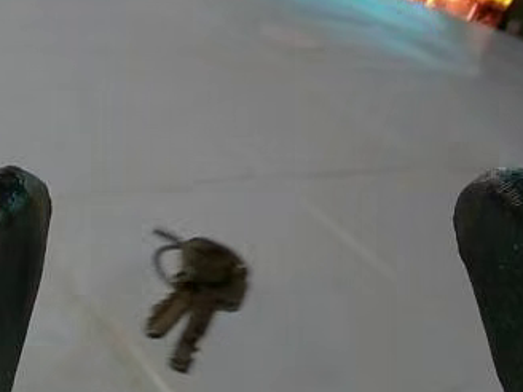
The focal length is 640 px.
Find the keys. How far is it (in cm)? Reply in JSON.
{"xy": [195, 286], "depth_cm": 19.5}
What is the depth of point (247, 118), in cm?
31.7
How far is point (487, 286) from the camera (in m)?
0.094
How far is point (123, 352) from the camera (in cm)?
16.6
